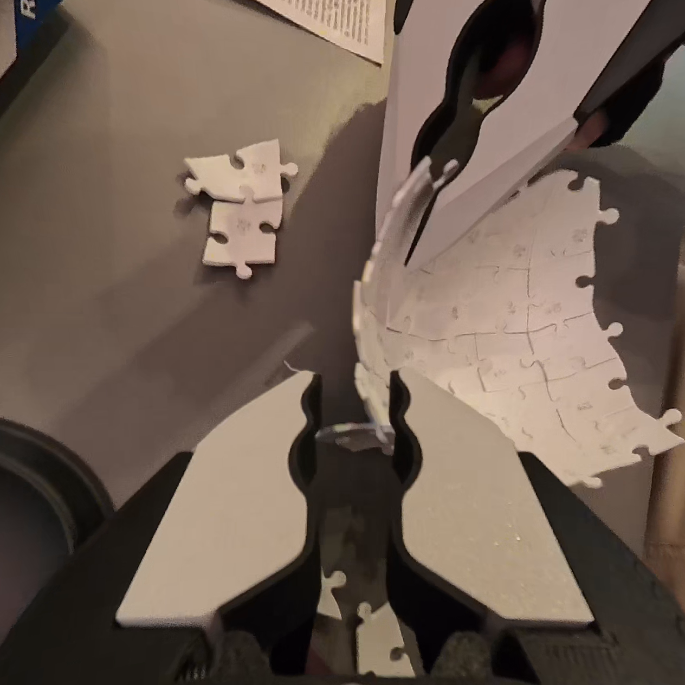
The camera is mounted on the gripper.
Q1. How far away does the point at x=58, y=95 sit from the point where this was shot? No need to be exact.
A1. 17 cm.

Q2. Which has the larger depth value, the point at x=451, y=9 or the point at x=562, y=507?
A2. The point at x=451, y=9.

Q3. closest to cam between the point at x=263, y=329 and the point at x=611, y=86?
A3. The point at x=611, y=86.

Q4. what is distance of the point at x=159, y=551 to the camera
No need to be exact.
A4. 7 cm.

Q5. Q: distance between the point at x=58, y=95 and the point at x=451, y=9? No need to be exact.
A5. 13 cm.

